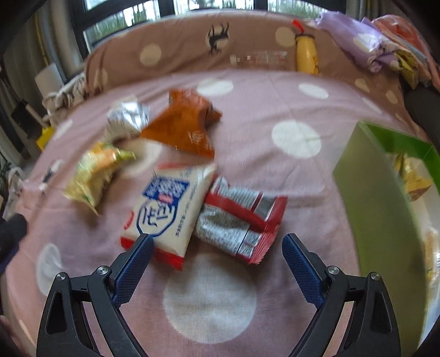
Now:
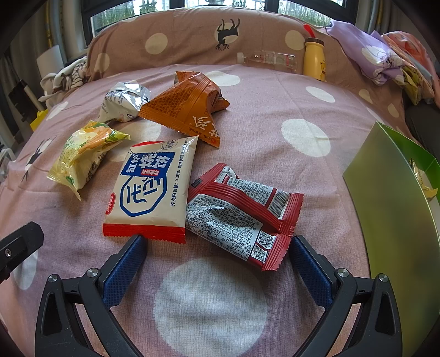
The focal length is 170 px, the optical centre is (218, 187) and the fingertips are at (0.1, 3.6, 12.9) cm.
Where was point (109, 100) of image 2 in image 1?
[112, 122]
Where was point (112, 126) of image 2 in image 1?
[117, 144]
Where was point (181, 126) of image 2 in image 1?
[178, 142]
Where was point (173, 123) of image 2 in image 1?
[170, 140]
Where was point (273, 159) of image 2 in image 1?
[263, 165]
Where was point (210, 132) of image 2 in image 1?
[204, 146]
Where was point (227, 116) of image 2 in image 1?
[220, 126]
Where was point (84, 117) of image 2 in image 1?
[91, 137]
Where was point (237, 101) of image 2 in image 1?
[230, 109]
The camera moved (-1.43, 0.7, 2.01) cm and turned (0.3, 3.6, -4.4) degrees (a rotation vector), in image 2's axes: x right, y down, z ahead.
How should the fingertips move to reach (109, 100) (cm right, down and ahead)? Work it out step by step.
In image 1: (112, 122)
Lens distortion: too large to triangulate
Depth ≈ 14.9 cm
Right of the camera ≈ -12.8 cm
Down from the camera ≈ -10.2 cm
From the fingertips = (right, down, depth) - fingertips = (-12.8, -10.2, 14.9) - (0.1, 3.6, 12.9) = (-12.9, -13.8, 2.0) cm
Would the fingertips close on that exact spot? no
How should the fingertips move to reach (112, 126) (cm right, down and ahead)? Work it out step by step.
In image 1: (117, 144)
Lens distortion: too large to triangulate
Depth ≈ 18.1 cm
Right of the camera ≈ -14.1 cm
Down from the camera ≈ -8.1 cm
From the fingertips = (right, down, depth) - fingertips = (-14.1, -8.1, 18.1) - (0.1, 3.6, 12.9) = (-14.2, -11.7, 5.2) cm
Would the fingertips close on that exact spot? no
